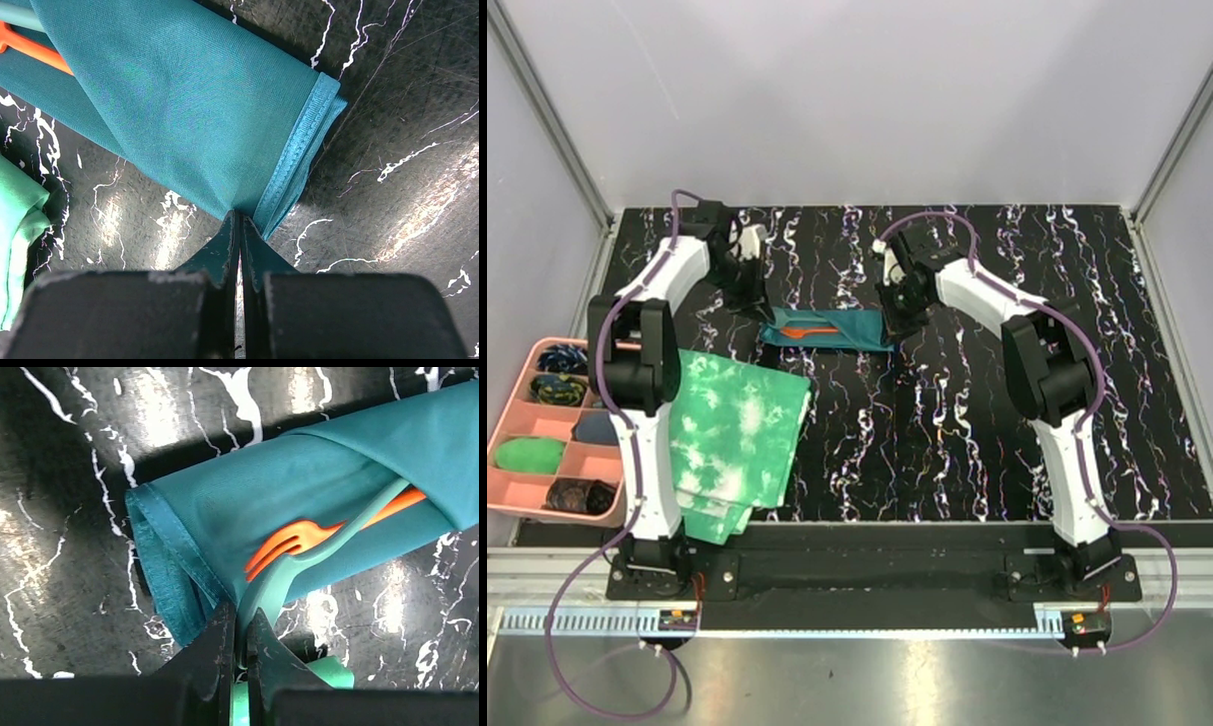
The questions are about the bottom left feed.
What's the z-distance of the spot at pixel (x=272, y=509) from the camera? Round it. Answer: In this image, the depth of the spot at pixel (x=272, y=509) is roughly 17 cm.
How far is the spoon seen at (x=273, y=582) from where the picture was taken? Round it. Answer: From the lens, the spoon seen at (x=273, y=582) is about 15 cm away.
Give me the range from the camera to the case seen at (x=228, y=506). Round it. Answer: The case seen at (x=228, y=506) has a depth from the camera of 16 cm.
Calculate the distance from the fork seen at (x=294, y=541) to the case seen at (x=228, y=506). Round it. Answer: Straight-line distance, the fork seen at (x=294, y=541) to the case seen at (x=228, y=506): 4 cm.
Let me know the depth of the fork seen at (x=294, y=541). Round it. Answer: From the look of it, the fork seen at (x=294, y=541) is 17 cm from the camera.
What is the depth value of the spot at pixel (x=361, y=438)? Round it. Answer: Looking through the camera, the spot at pixel (x=361, y=438) is about 17 cm away.
Let me know whether the spot at pixel (x=101, y=559) is farther from the camera than 7 cm. True or false? Answer: True.
